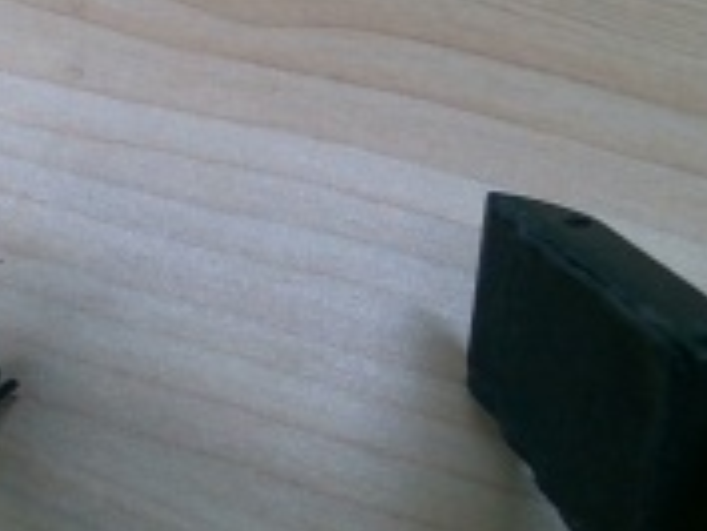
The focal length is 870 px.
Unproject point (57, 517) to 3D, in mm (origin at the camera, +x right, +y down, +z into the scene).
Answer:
(-34, 29, 97)

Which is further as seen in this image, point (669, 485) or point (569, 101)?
point (569, 101)

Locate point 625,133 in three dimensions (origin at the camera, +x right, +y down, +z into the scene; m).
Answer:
(0.038, -0.020, 0.137)

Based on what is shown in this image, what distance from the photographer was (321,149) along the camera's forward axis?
126mm

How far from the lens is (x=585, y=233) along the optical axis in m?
0.088

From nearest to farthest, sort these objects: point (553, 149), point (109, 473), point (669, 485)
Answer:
point (669, 485) < point (109, 473) < point (553, 149)

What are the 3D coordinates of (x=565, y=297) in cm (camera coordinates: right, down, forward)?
(1.8, 0.3, 8.1)

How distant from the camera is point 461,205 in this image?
126mm

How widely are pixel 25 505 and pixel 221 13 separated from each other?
79 mm

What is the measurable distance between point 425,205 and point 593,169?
0.083ft

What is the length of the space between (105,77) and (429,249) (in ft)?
0.175

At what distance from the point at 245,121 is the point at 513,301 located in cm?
5.3

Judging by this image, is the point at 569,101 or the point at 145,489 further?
the point at 569,101

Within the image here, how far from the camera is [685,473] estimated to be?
0.235ft

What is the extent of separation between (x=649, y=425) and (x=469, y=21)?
86 millimetres

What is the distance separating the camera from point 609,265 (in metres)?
0.081

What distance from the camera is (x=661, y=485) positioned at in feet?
0.236

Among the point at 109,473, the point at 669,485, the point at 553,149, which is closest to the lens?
the point at 669,485

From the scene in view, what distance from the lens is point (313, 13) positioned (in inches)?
5.40

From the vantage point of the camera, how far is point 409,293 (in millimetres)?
118

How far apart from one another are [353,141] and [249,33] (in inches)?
0.97

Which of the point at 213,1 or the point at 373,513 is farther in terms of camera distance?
the point at 213,1

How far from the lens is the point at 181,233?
0.380 ft
